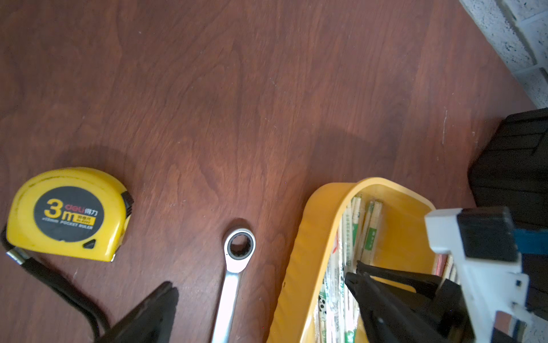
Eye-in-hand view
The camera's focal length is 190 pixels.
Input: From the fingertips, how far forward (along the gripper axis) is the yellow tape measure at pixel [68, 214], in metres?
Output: About 0.035 metres
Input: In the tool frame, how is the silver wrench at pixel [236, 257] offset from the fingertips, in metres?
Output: Left 0.033 metres, down 0.062 metres and forward 0.068 metres
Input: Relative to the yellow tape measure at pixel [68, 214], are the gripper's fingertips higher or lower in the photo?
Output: Lower
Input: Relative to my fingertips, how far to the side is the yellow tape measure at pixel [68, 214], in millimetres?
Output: Left 129 millimetres
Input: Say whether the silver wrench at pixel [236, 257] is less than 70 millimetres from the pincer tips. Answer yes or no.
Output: No
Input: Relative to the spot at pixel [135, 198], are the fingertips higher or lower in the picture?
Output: Lower
